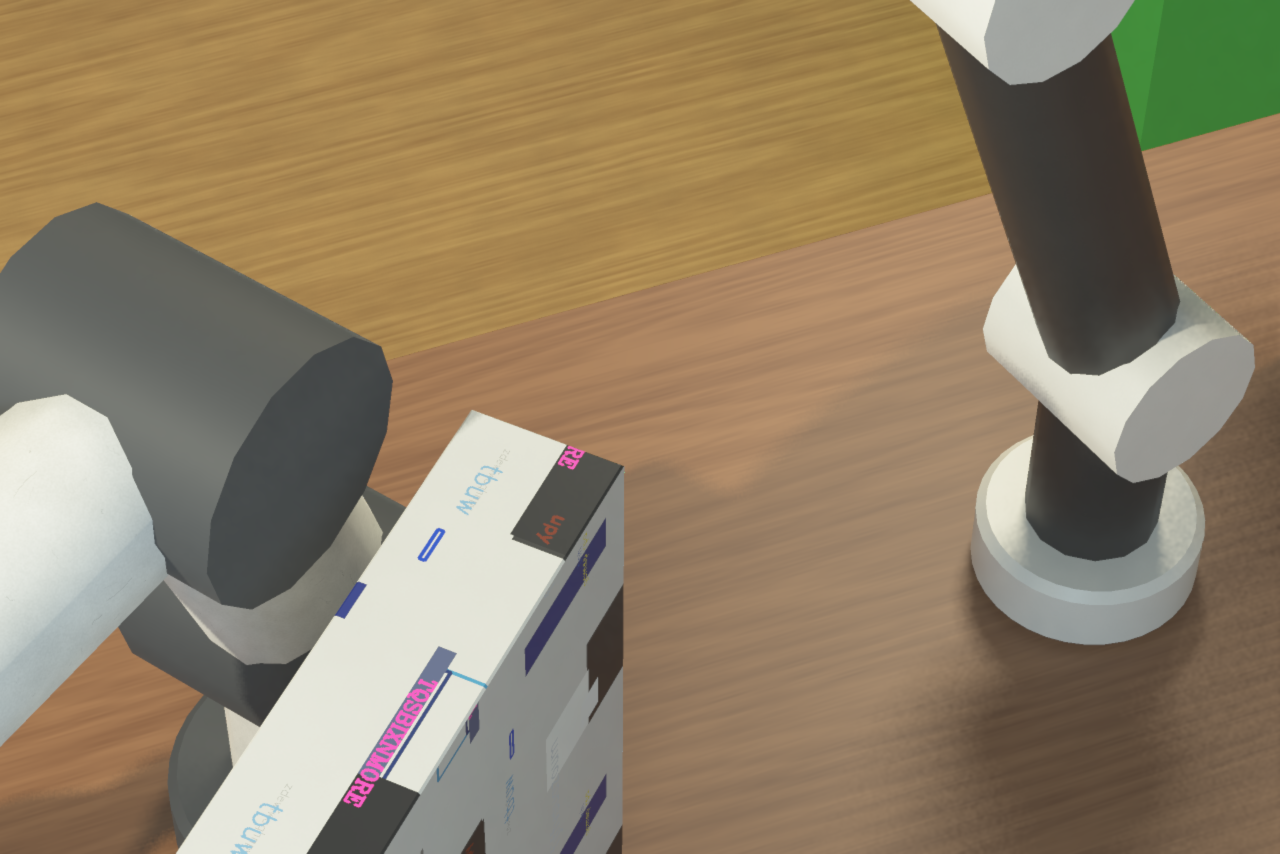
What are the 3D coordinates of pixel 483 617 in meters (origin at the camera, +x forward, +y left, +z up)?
(1.083, 0.049, -0.059)

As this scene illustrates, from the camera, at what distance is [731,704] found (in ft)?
4.70

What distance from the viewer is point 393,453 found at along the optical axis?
59.75 inches

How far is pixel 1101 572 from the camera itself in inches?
56.43

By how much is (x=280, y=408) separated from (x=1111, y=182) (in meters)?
0.33

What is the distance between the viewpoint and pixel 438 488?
3.664ft

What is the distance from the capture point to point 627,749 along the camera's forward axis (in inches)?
55.77

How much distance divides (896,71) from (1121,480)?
1229mm

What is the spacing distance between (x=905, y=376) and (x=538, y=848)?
1.404 ft

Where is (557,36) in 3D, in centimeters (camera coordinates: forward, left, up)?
(261.5, 6.2, 29.4)

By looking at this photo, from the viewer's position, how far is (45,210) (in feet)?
8.18

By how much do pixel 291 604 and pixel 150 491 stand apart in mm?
128

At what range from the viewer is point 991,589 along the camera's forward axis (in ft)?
4.78

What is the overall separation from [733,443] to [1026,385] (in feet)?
0.59

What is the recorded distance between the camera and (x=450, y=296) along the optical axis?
2442 millimetres

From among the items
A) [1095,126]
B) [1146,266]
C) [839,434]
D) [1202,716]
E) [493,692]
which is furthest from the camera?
[839,434]

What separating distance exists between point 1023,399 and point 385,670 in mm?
539

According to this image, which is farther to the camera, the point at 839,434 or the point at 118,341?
the point at 839,434

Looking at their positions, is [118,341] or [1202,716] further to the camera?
[1202,716]

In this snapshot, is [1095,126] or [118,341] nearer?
[118,341]

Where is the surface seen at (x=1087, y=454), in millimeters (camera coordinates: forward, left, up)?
(1388, -179, -11)

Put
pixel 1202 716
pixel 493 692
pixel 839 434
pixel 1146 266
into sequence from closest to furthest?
pixel 493 692 < pixel 1146 266 < pixel 1202 716 < pixel 839 434

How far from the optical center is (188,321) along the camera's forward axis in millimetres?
1091
